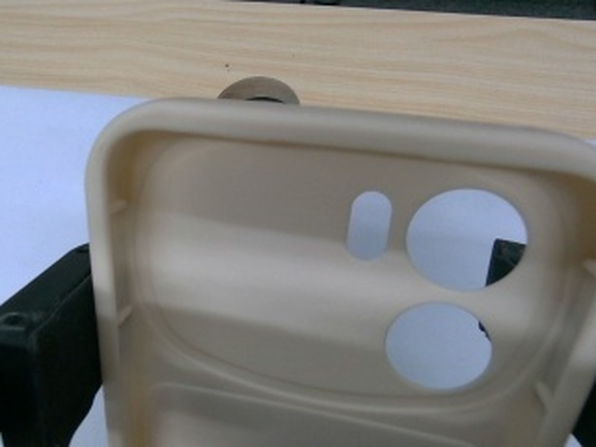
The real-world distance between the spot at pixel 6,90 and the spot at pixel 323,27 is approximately 7.0 in.
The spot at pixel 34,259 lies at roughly 6.8 in from the camera.
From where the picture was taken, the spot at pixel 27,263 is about 6.8 in away.
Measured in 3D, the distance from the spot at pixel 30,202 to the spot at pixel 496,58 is 9.7 in.
